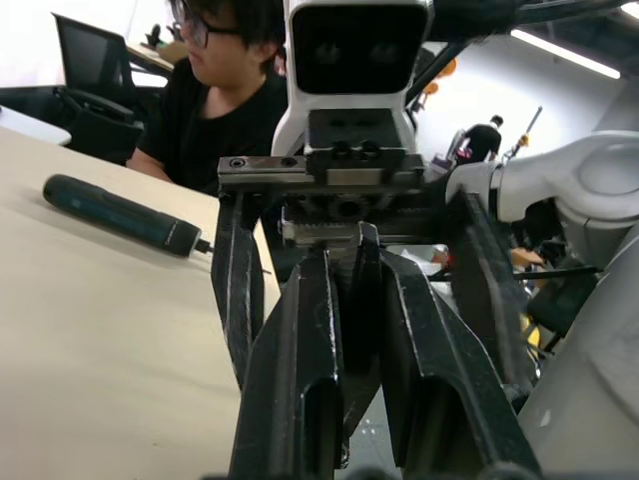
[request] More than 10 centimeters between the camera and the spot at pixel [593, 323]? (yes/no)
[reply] Yes
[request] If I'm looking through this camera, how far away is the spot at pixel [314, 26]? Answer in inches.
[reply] 4.9 inches
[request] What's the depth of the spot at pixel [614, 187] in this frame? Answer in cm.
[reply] 24.5 centimeters
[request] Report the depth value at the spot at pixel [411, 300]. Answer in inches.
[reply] 2.7 inches
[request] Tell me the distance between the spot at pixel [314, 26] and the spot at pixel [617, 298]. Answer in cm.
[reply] 21.9 centimeters
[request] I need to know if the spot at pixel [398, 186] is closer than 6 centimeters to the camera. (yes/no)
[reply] No
